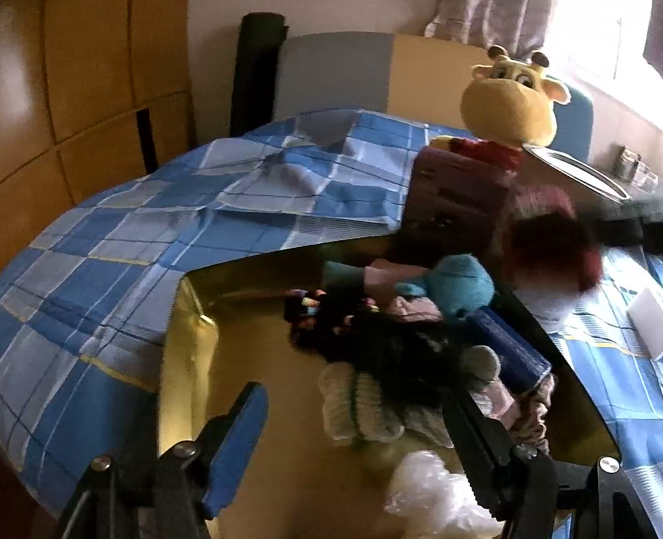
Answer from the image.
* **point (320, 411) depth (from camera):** 21.0 centimetres.
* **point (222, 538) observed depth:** 13.2 centimetres.
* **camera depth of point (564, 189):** 19.2 centimetres.
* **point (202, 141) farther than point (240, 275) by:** 101.5 centimetres.
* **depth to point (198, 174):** 62.1 centimetres.
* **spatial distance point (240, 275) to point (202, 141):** 130.4 centimetres.
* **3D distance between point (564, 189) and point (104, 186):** 113.4 centimetres.
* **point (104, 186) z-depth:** 80.0 centimetres.
